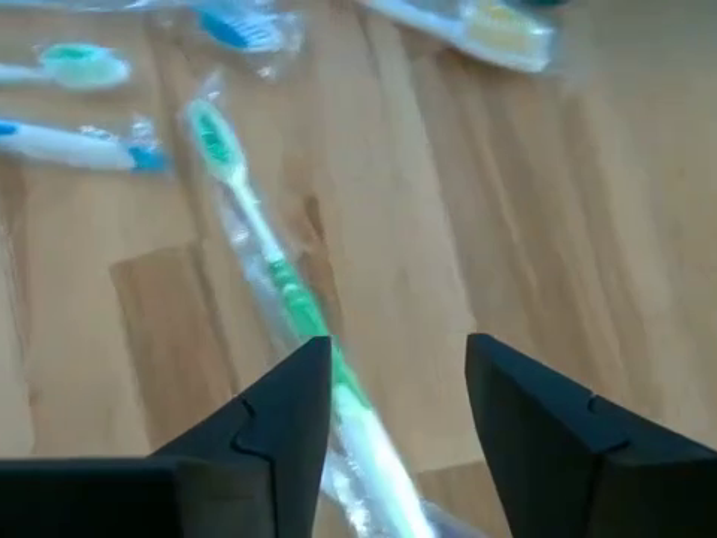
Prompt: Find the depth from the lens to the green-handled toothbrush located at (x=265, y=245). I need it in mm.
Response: 174

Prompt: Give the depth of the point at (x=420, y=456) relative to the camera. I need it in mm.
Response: 161

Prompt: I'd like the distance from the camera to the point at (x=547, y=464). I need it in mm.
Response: 69

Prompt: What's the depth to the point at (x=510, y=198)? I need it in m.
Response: 0.161

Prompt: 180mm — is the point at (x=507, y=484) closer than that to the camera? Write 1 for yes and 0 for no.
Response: 1

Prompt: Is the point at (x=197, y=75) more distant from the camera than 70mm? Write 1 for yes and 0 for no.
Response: 1

